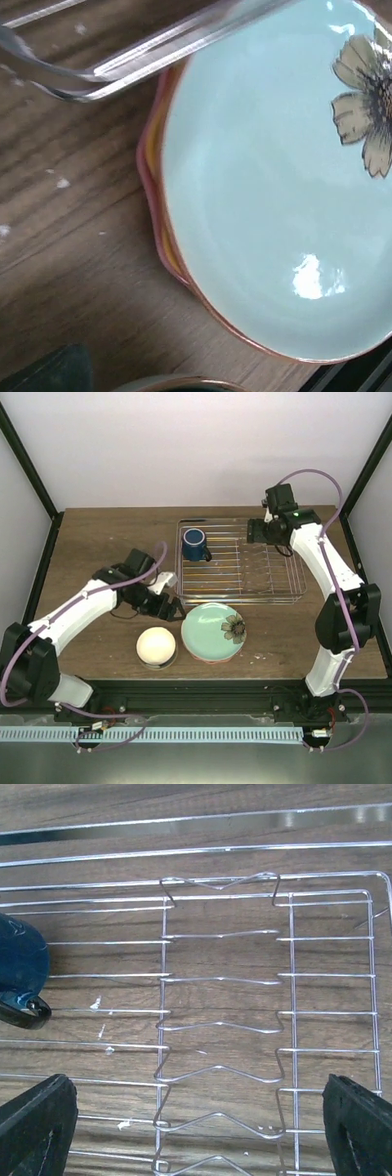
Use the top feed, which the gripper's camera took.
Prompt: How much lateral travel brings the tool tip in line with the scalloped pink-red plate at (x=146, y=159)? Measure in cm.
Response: 4.7 cm left

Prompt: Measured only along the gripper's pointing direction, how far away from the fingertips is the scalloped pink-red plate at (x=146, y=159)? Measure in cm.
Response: 9.1 cm

